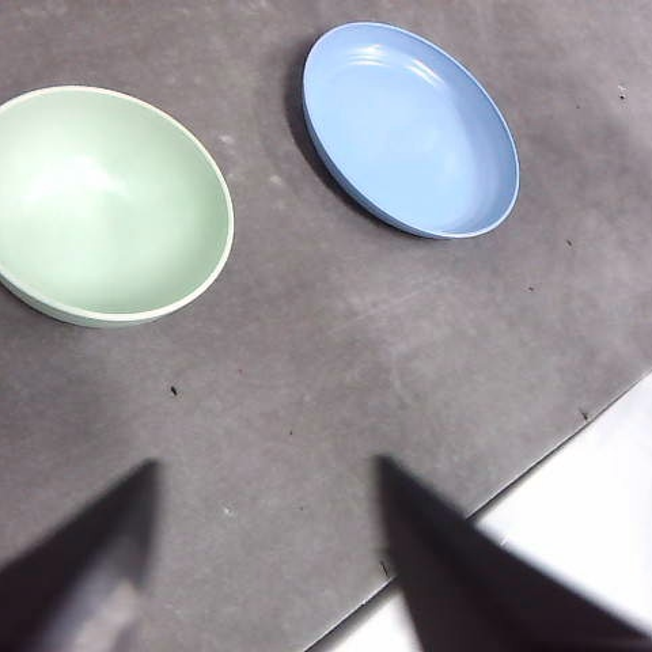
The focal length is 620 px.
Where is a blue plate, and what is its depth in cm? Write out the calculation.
Position in the image: (409, 132)
Opposite edges: (317, 41), (499, 223)
Size in the image = sqrt((499 - 317)^2 + (223 - 41)^2) = 257 px
True size: about 20.0 cm
Distance from the camera = focal length * true size / size in the image = 620 * 20.0 / 257 = 48.2 cm
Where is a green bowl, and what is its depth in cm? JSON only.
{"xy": [94, 203], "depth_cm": 36.2}
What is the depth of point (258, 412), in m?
0.36
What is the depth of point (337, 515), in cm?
36.0
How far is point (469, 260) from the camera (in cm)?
48.9
